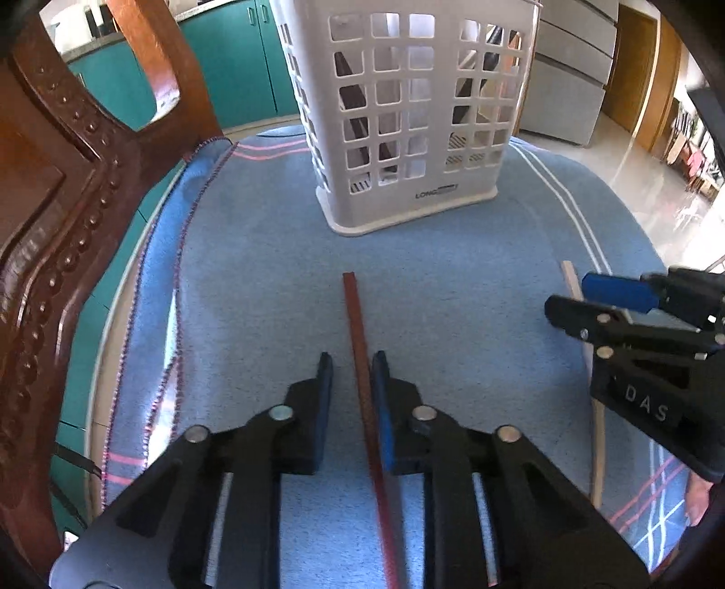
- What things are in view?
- Basket, thin sticks, blue cloth, carved wooden chair, cabinets, grippers
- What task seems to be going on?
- Thin sticks on a cloth-covered table seem to be getting picked up, perhaps to go in the basket.
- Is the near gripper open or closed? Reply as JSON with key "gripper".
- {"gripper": "open"}
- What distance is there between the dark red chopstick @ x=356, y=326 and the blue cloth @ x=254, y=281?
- It's about 6.6 centimetres.
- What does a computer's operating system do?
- It manages the hardware and lets other programs run.
